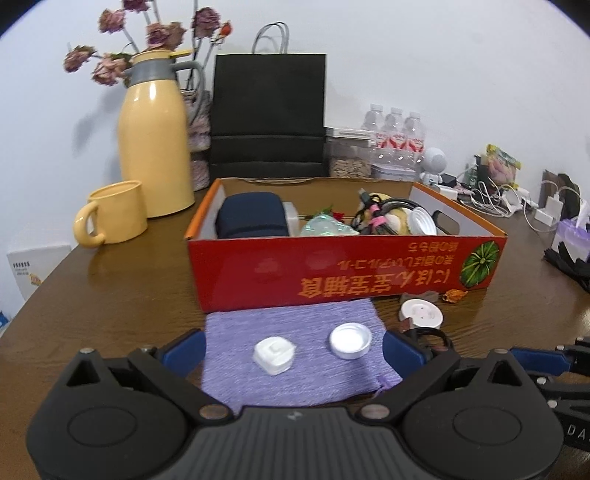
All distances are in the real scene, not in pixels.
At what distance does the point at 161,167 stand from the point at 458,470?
0.497 m

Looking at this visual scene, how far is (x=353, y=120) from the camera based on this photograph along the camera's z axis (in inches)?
25.78

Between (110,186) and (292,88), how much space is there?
0.419 m

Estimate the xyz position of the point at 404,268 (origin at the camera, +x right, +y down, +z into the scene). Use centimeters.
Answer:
(9.7, 0.2, 23.2)

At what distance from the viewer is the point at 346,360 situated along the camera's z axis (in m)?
0.185

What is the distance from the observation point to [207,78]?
0.536m

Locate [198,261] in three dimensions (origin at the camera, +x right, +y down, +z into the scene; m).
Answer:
(-0.073, -0.003, 0.199)

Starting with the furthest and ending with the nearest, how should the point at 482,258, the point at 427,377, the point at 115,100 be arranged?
the point at 115,100 > the point at 482,258 > the point at 427,377

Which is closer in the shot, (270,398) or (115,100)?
(270,398)

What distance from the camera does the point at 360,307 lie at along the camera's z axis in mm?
230

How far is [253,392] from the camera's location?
0.529 ft

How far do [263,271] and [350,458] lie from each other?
6.84 inches

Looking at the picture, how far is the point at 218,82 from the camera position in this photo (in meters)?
0.481

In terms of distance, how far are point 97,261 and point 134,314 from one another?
0.507 feet

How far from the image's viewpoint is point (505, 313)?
0.232 m

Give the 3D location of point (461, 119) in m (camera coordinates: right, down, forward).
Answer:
(0.533, -0.472, 0.668)

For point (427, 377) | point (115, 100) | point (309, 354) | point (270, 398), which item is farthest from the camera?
point (115, 100)

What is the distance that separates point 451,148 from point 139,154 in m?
0.854

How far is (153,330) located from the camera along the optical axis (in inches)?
8.18

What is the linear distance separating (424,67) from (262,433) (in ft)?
2.954

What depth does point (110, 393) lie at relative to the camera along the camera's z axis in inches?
2.20

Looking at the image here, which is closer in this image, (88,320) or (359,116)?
(88,320)

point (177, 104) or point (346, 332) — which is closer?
point (346, 332)
